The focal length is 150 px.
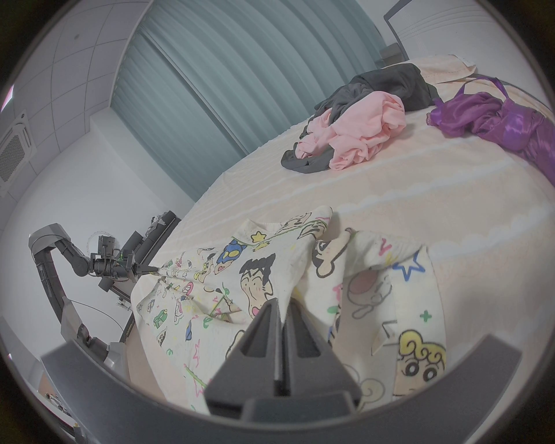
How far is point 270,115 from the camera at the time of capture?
4.217ft

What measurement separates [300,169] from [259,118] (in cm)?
139.3

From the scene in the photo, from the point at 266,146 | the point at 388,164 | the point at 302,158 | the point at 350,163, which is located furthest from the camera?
the point at 266,146

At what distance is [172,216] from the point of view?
2.203 meters

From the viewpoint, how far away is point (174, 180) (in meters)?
2.239

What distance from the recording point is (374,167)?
19.0 centimetres

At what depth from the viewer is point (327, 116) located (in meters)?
0.274

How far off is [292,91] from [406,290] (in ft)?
5.195

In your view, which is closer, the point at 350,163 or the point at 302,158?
the point at 350,163

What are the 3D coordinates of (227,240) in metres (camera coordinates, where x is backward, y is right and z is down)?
(-0.301, -0.104, 0.039)

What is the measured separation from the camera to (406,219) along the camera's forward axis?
0.114 metres

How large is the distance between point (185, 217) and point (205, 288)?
992 millimetres

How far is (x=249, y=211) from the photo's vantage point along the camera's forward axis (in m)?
0.336

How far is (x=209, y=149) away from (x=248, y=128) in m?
0.610

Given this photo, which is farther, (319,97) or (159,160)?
(159,160)

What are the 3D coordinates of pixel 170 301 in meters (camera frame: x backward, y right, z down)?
(-0.243, -0.218, 0.164)

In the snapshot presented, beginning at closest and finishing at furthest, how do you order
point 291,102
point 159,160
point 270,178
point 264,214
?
point 264,214
point 270,178
point 291,102
point 159,160

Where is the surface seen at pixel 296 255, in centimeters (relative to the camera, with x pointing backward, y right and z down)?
(-10.0, 1.3, 2.3)

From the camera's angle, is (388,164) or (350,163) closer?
(388,164)

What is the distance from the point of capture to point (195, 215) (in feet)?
2.599

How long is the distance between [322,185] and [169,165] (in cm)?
267.7

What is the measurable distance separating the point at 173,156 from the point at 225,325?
8.406ft

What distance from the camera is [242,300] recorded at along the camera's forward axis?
0.118 meters
